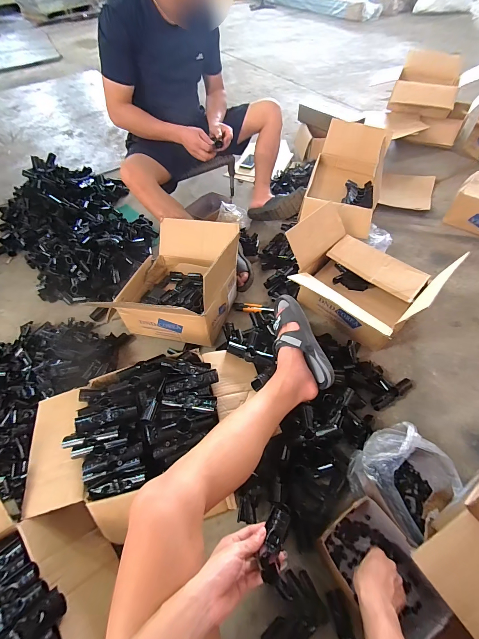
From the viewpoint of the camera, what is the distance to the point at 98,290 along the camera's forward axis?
1.10 m

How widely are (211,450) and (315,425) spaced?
0.27m

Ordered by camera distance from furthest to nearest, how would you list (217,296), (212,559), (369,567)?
(217,296)
(369,567)
(212,559)

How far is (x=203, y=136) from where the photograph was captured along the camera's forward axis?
3.485ft

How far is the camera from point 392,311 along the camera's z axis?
0.90m

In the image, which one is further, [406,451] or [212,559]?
[406,451]

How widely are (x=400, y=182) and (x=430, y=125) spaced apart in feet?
1.49

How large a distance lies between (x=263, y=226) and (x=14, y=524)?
4.232 ft

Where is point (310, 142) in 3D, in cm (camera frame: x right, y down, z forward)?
(40.6, -101.2, 161.3)

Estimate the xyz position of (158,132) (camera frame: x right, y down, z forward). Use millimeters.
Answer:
(-312, -720, 1077)

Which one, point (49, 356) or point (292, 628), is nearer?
point (292, 628)

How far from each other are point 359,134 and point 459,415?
1.17 metres

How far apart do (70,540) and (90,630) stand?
0.16 m

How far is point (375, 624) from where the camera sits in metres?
0.44

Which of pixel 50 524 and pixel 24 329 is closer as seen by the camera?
pixel 50 524

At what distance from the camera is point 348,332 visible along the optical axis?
94.2 centimetres

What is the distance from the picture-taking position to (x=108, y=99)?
101.3cm

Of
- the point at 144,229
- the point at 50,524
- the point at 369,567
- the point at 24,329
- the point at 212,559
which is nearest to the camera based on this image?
the point at 212,559

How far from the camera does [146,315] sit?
0.88 metres

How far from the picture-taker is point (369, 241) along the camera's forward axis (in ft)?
3.64

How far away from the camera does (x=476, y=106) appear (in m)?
1.63

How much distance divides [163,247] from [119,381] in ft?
1.85

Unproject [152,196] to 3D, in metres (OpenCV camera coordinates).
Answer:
(-0.318, -0.451, 1.031)
